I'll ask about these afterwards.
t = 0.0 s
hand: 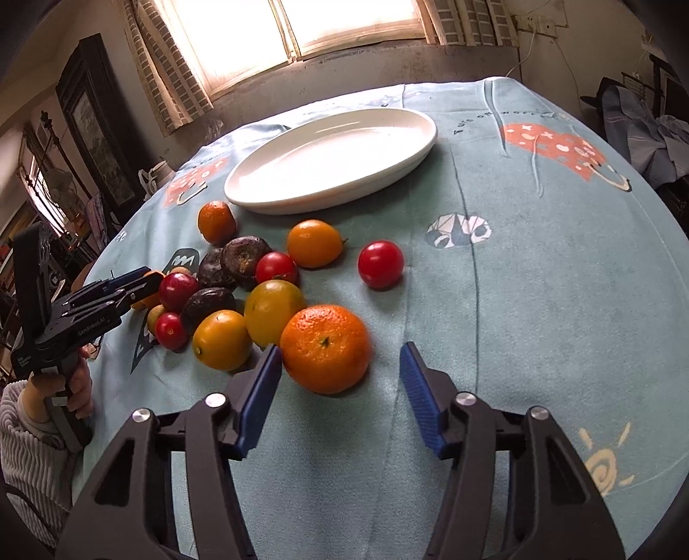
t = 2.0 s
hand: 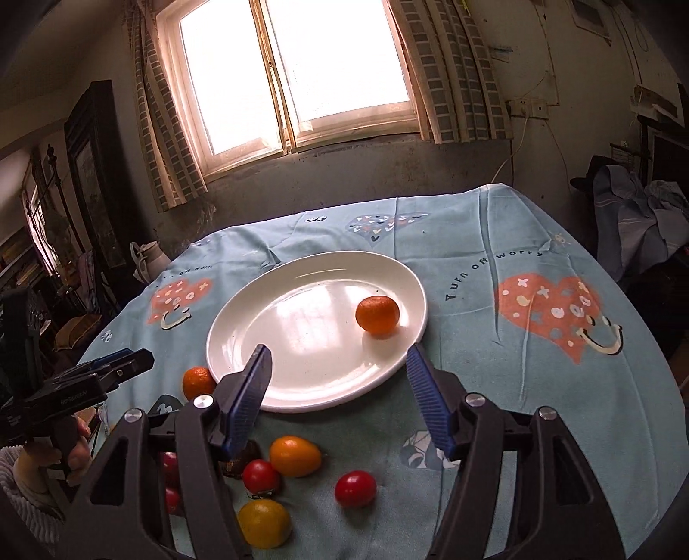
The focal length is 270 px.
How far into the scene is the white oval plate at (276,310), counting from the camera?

352 mm

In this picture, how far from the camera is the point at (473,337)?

226 mm

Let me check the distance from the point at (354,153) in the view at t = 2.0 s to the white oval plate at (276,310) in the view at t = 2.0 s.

860 mm

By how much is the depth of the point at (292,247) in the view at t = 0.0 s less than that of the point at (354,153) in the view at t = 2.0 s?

804 mm

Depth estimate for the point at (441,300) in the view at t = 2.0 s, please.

282 mm

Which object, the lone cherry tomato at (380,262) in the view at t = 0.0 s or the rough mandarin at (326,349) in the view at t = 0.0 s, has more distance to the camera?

The lone cherry tomato

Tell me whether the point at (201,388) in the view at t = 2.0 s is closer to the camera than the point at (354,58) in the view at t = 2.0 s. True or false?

True

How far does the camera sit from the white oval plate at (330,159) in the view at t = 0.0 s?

304 mm

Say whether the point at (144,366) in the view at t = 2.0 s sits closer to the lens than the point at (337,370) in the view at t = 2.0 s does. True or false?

True

